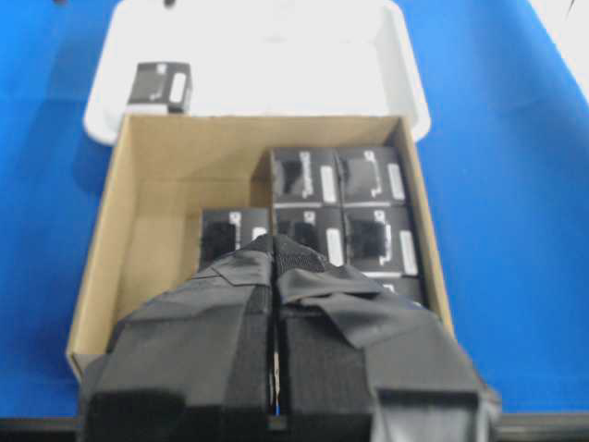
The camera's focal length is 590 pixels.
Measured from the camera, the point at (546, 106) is 50.1 cm away.
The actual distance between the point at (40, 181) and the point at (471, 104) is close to 35.1 cm.
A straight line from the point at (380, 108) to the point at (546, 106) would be 14.3 cm long.
